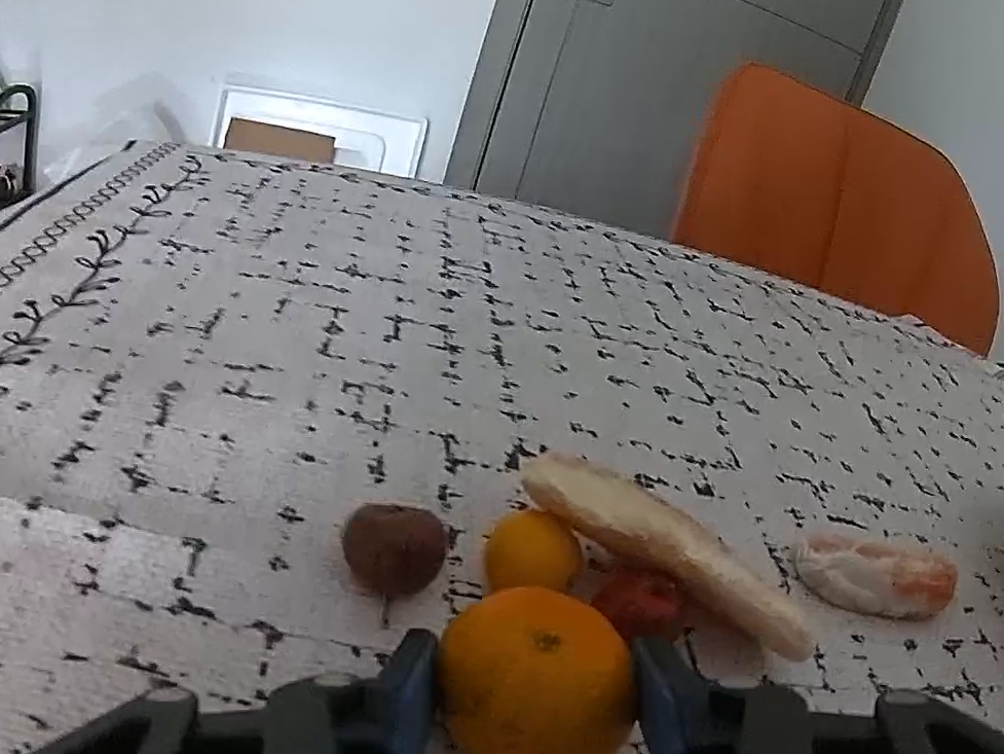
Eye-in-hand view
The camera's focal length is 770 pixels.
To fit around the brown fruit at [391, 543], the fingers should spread 25 mm.
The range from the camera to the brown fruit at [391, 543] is 179 mm.
